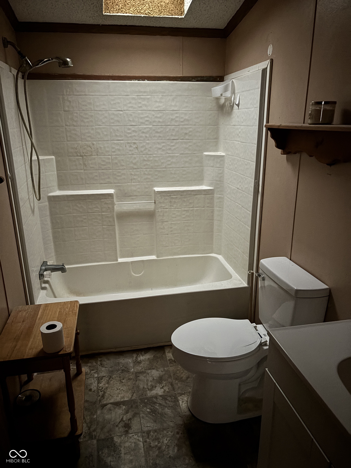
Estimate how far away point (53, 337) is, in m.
1.509
